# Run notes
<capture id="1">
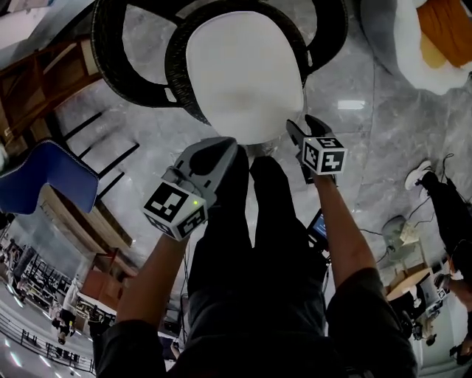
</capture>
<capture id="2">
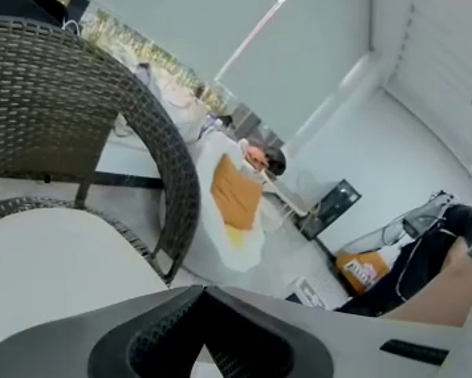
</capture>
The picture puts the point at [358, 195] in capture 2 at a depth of 271.3 cm.
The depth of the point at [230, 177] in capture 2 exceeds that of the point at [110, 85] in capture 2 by 83.5 cm.
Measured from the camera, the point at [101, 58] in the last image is 27.0 cm away.
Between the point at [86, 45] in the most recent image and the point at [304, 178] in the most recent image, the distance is 262.8 cm.
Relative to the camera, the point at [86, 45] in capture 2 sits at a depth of 24.0 cm.
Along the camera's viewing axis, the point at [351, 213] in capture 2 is 290.3 cm out.
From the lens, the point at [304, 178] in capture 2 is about 260.9 cm away.
